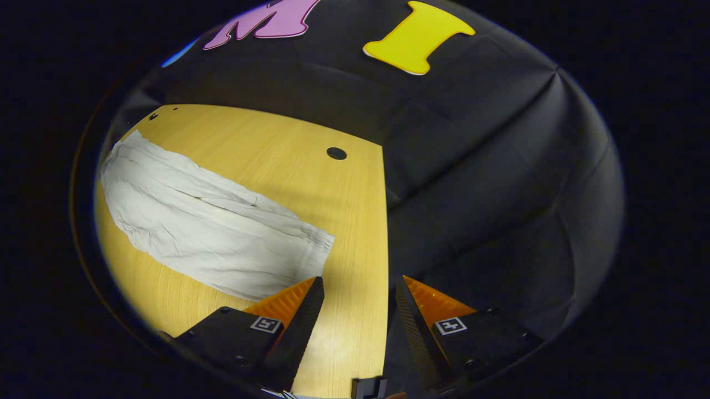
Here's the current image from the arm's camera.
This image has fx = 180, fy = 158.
<question>Say the depth of the gathered waist at column 319, row 249. Answer in a sentence.</question>
<answer>I'd say 11.1 inches.</answer>
<question>Quick one: depth of the point at column 473, row 267? Tell me briefly.</question>
<answer>17.2 inches from the camera.</answer>
<question>When you look at this picture and think about how far things are from the camera, which would you say is nearer, the point at column 457, row 132 or the point at column 250, row 174? Answer in a sentence.</question>
<answer>The point at column 250, row 174 is nearer the lens.</answer>
<question>please estimate depth for the point at column 488, row 172
Answer in a sentence.</question>
<answer>Its depth is about 16.5 inches.</answer>
<question>From this vantage point, how far off is the point at column 308, row 211? Answer in a sentence.</question>
<answer>The point at column 308, row 211 sits about 12.7 inches away.</answer>
<question>For this image, determine the depth of the point at column 404, row 73. Answer in a sentence.</question>
<answer>That's 12.2 inches.</answer>
